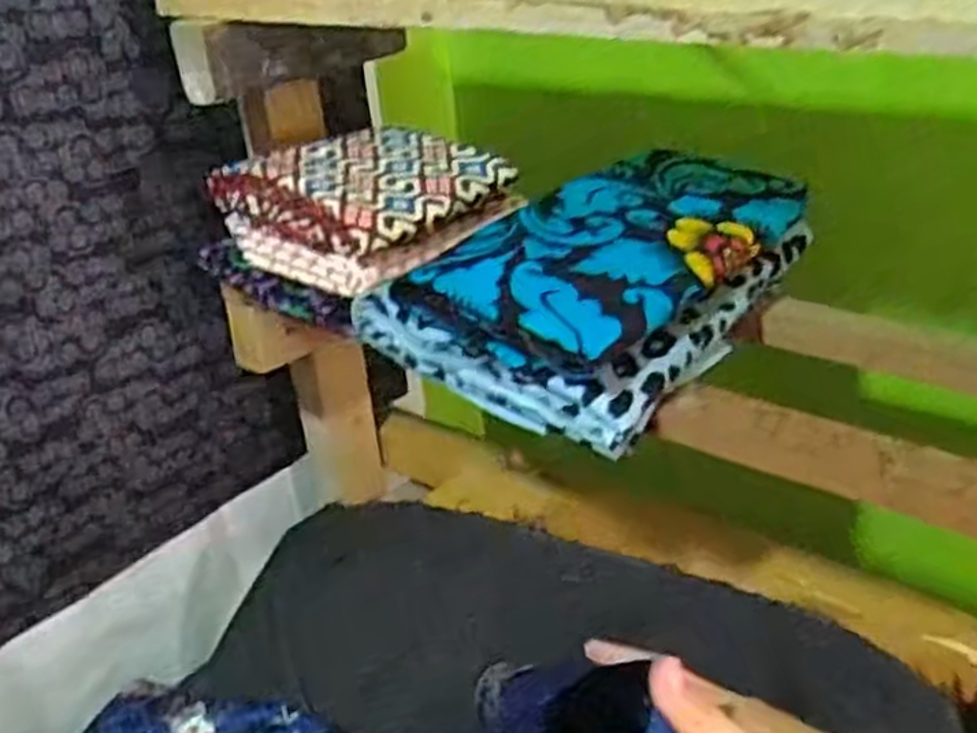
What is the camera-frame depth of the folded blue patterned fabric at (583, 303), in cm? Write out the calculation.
Opposite edges: (446, 387), (806, 185)
Physical size across the view ≈ 27.8 cm
Size in pixels = √((806 − 446)² + (387 − 185)²) = 413 px
Focal length ≈ 970 px
Depth = focal length × physical size / size in pixels = 970 × 27.8 / 413 = 65.3 cm
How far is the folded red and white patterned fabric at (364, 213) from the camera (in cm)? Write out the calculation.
Opposite edges: (232, 240), (517, 169)
Physical size across the view ≈ 22.0 cm
Size in pixels = √((517 − 232)² + (240 − 169)²) = 294 px
Depth = focal length × physical size / size in pixels = 970 × 22.0 / 294 = 72.6 cm
